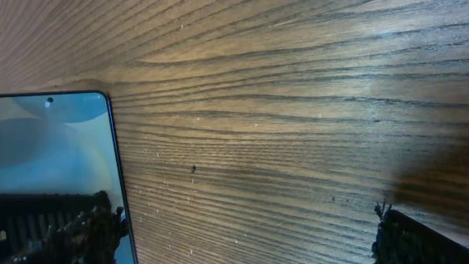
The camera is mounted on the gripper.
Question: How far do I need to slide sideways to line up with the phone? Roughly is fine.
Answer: About 14 centimetres left, I think.

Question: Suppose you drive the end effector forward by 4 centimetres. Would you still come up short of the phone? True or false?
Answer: True.

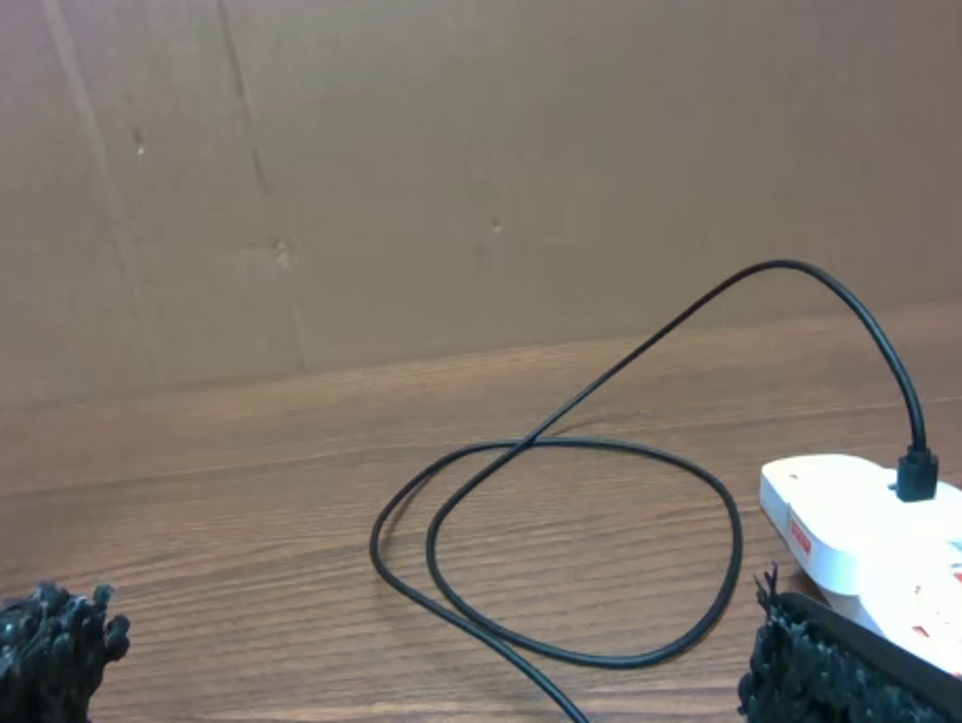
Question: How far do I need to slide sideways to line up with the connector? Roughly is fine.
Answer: About 20 centimetres right, I think.

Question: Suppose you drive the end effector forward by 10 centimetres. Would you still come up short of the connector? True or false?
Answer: True.

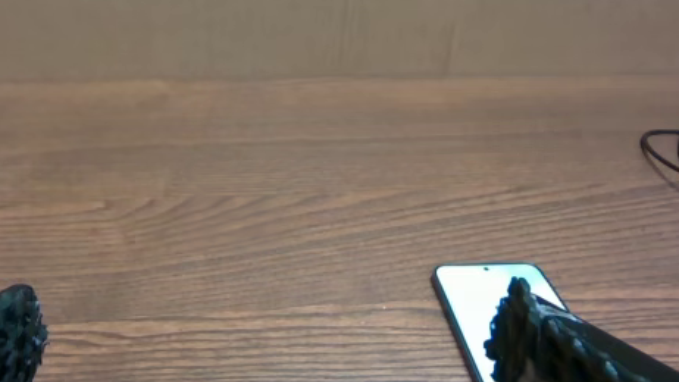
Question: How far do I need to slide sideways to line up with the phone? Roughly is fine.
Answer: About 13 centimetres right, I think.

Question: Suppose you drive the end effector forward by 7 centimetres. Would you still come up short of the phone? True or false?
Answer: True.

